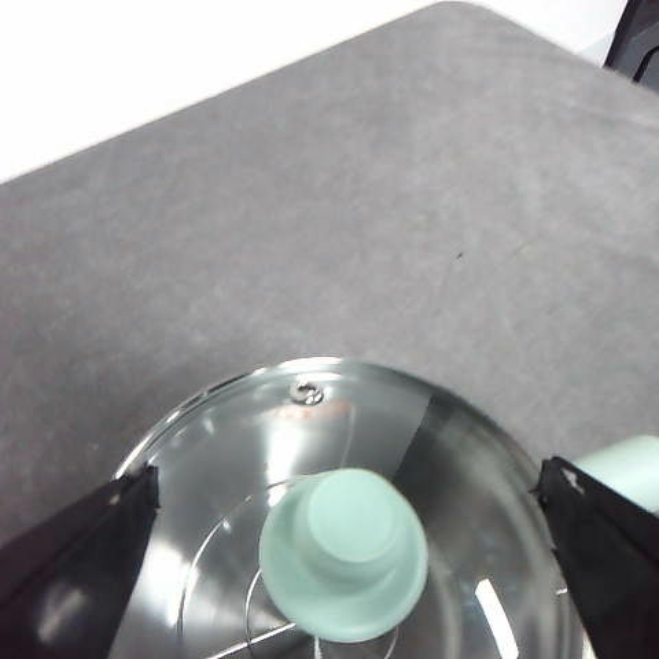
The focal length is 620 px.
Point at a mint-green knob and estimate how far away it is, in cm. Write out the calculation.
Pixel: (343, 553)
Edge pixels: (283, 495), (406, 618)
Apparent span = sqrt((406 - 283)**2 + (618 - 495)**2) = 174 px
Actual span ~ 4.9 cm
Distance = focal length * actual span / apparent span = 620 * 4.9 / 174 = 17.5 cm
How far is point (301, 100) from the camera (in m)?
0.604
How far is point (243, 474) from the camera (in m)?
0.227
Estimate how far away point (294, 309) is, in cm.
44.5
